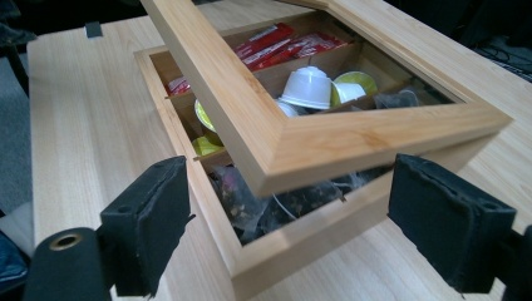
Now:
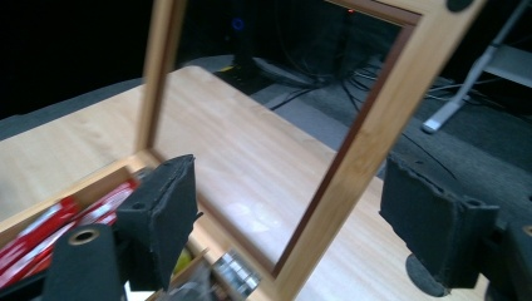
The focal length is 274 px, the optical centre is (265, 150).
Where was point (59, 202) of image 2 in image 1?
[277, 25]
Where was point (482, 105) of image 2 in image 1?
out of view
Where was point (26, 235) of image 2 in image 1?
[253, 41]
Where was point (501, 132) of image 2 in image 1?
out of view
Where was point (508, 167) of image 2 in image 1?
out of view
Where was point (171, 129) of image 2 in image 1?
out of view
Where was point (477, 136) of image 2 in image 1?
out of view
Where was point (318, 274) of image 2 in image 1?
[489, 153]
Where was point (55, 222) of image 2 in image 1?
[275, 36]
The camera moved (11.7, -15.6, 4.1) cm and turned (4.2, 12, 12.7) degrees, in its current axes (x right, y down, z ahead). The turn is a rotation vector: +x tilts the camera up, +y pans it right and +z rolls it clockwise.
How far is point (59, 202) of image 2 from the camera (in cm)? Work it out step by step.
Match in image 1: (277, 25)
Lens distortion: small
Without the rotation = (277, 25) rotated by (-4.2, -12, -12.7) degrees = (195, 53)
Disparity in y = 53 - 202 = -149 px
Pixels from centre = 53 - 150 = -97 px
Depth = (focal length · move down - pixels from centre · move ahead) / disparity = (274 · (-15.6) - (-97) · 4.1) / (-149) = (-4274.4 - (-397.7)) / (-149) = -3876.7 / (-149) = 26.0 cm
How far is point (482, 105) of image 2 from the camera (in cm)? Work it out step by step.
Match in image 1: out of view, so can't triangulate
Estimated depth ≈ 166.3 cm
